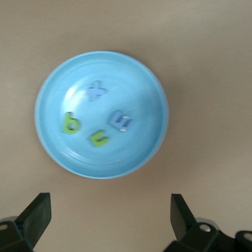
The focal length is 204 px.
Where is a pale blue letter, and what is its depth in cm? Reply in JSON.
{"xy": [119, 120], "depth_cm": 33.7}
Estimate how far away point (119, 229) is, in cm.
40.2
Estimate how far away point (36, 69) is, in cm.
30.6
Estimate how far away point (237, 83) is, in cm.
36.1
